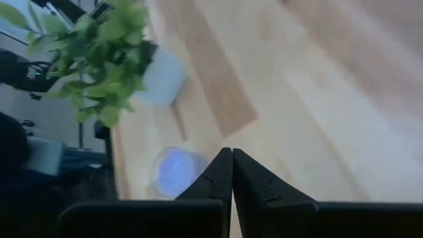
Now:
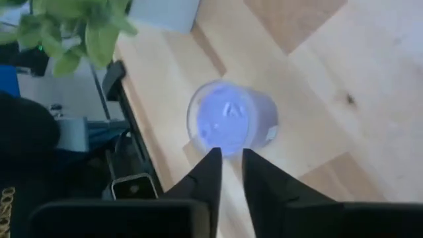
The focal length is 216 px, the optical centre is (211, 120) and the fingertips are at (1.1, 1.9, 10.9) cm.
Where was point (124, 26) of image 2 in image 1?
[126, 105]
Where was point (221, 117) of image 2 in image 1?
[173, 170]
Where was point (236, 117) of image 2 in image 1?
[181, 172]
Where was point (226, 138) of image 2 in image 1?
[173, 184]
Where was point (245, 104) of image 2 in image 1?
[188, 166]
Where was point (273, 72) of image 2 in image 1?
[214, 147]
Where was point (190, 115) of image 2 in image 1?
[156, 164]
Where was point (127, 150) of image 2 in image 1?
[100, 182]
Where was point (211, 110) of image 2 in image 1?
[168, 165]
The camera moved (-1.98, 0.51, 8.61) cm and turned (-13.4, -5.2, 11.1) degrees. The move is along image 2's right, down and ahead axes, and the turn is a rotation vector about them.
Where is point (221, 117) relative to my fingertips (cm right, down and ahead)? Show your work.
In image 1: (173, 170)
Lens distortion: small
Corrected for the turn = (173, 170) rotated by (13.4, 5.2, -11.1) degrees = (199, 123)
Shift in x = 199 - 221 = -22 px
Pixels from centre = 199 - 211 = -12 px
Depth = (focal length · move right - pixels from centre · move ahead) / shift = (216 · (-1.98) - (-12) · 8.61) / (-22) = (-427.68 - (-103.32)) / (-22) = -324.36 / (-22) = 14.7 cm
Right of the camera = (x - centre x) · depth / focal length = (221 - 211) · 14.7 / 216 = 0.7 cm
Down from the camera = (y - centre y) · depth / focal length = (117 - 120) · 14.7 / 216 = -0.2 cm
From the fingertips = (right, down, depth) - fingertips = (0.7, -0.2, 14.7) - (1.1, 1.9, 10.9) = (-0.4, -2.1, 3.8) cm
Would the fingertips close on that exact spot? no
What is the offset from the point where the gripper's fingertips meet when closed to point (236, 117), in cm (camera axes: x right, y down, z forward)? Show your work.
In image 1: (181, 172)
Lens distortion: small
Corrected for the turn = (181, 172) rotated by (13.4, 5.2, -11.1) degrees = (207, 123)
Shift in x = 207 - 236 = -29 px
Pixels from centre = 207 - 211 = -4 px
Depth = (focal length · move right - pixels from centre · move ahead) / shift = (216 · (-1.98) - (-4) · 8.61) / (-29) = (-427.68 - (-34.44)) / (-29) = -393.24 / (-29) = 13.6 cm
Right of the camera = (x - centre x) · depth / focal length = (236 - 211) · 13.6 / 216 = 1.6 cm
Down from the camera = (y - centre y) · depth / focal length = (117 - 120) · 13.6 / 216 = -0.2 cm
From the fingertips = (right, down, depth) - fingertips = (1.6, -0.2, 13.6) - (1.1, 1.9, 10.9) = (0.5, -2.1, 2.7) cm
Would the fingertips close on that exact spot? no
